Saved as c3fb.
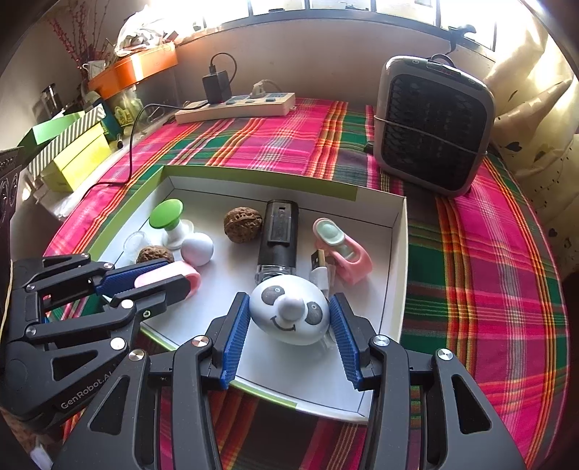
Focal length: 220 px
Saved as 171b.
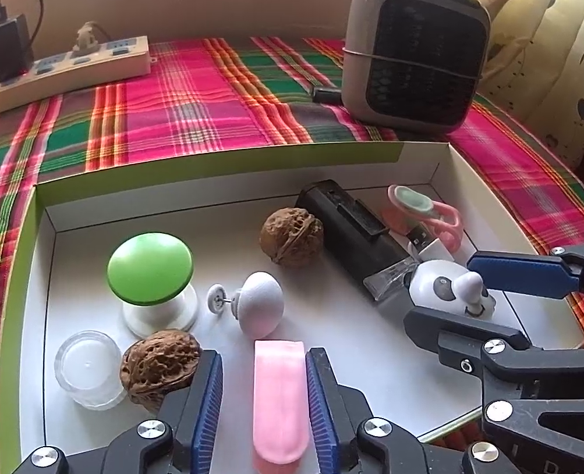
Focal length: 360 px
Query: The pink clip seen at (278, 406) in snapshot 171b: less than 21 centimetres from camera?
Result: yes
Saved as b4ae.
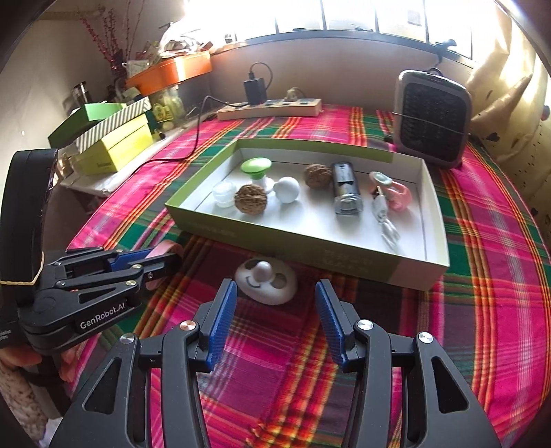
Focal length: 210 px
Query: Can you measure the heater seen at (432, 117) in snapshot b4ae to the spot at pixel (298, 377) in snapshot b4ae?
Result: 32.0 centimetres
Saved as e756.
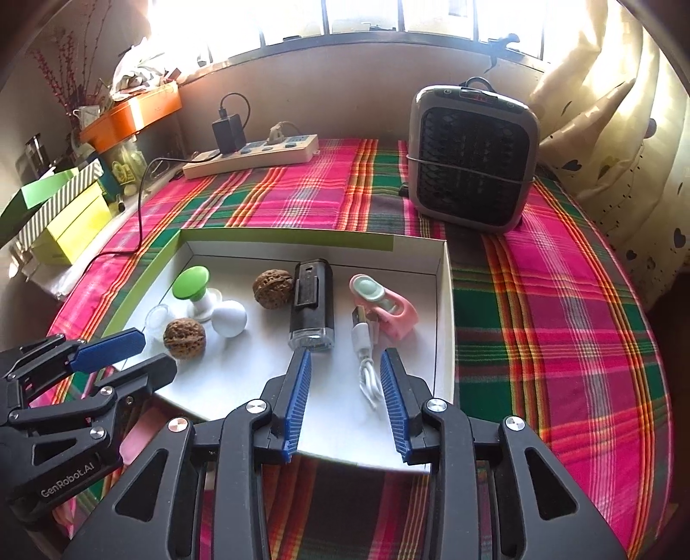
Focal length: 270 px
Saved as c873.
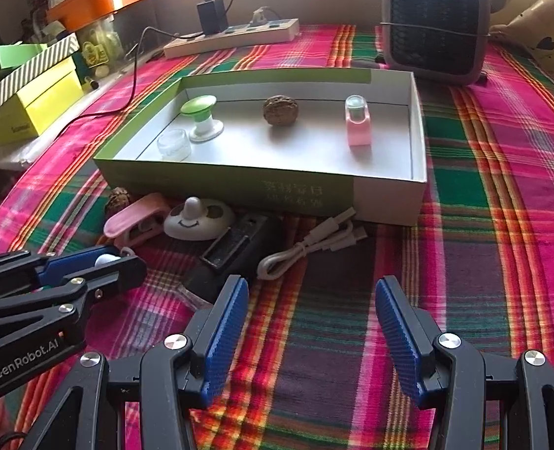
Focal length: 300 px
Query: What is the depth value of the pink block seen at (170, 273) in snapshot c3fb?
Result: 12.9 centimetres
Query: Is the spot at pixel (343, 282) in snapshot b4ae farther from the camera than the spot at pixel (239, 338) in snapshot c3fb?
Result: yes
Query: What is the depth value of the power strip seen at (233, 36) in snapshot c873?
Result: 44.2 centimetres
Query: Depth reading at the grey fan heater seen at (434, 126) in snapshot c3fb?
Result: 14.6 centimetres
